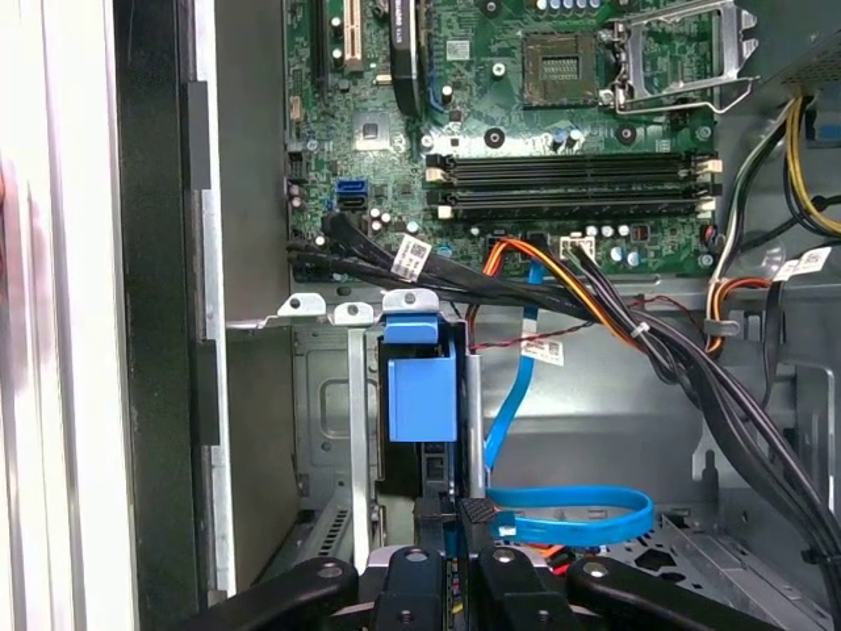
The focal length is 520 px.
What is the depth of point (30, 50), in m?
0.327
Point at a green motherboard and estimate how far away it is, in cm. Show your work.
Location: (518, 71)
Edges: (288, 138), (714, 138)
Apparent size = 714 - 288 = 426 px
True size ≈ 24.4 cm
Depth = focal length * true size / apparent size = 520 * 24.4 / 426 = 29.8 cm
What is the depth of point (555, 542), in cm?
15.9
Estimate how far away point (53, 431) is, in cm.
33.4
